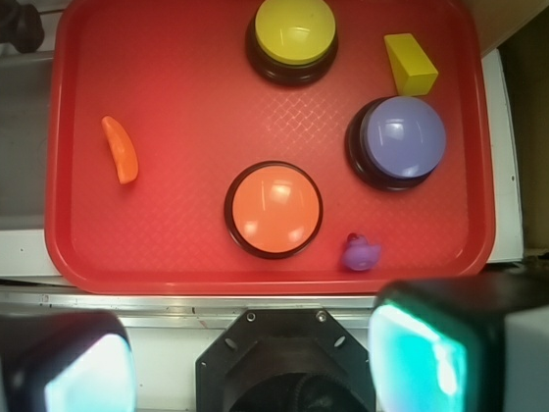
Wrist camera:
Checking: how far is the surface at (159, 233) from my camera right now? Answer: 28.5 cm
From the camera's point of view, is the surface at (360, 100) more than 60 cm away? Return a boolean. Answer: false
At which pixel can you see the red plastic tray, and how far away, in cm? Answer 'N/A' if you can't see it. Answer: (174, 65), 30.4 cm
